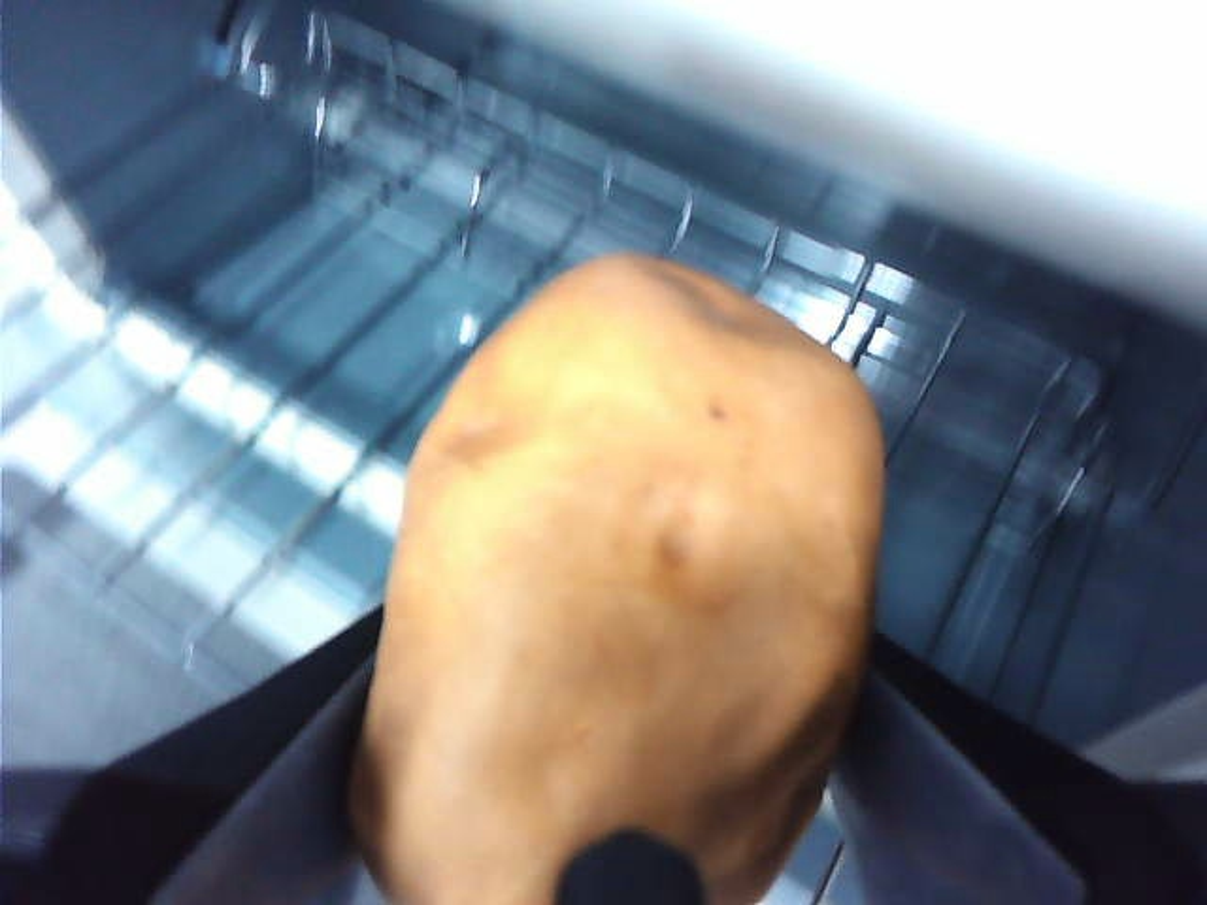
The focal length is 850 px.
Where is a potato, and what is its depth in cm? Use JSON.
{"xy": [632, 587], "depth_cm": 7.8}
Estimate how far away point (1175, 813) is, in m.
0.059
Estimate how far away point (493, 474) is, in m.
0.082
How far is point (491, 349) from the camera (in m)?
0.094
